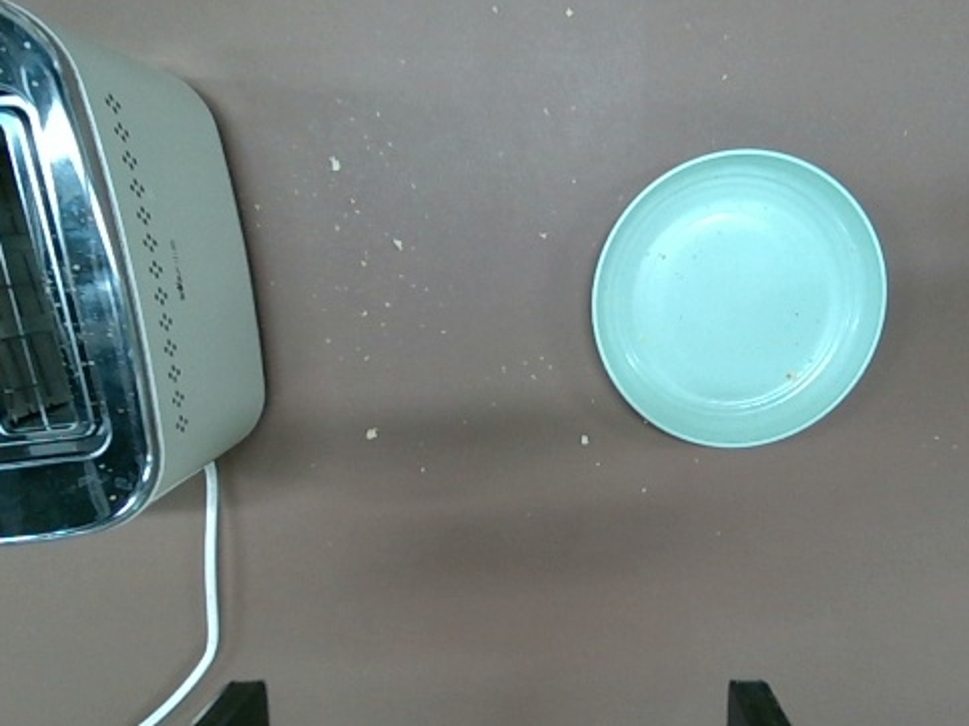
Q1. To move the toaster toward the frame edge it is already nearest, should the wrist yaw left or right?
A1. right

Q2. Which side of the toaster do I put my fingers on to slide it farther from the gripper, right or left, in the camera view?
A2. right

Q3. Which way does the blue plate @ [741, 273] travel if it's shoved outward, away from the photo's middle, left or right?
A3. right

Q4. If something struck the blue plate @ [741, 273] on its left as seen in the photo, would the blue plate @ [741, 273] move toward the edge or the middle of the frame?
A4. the edge

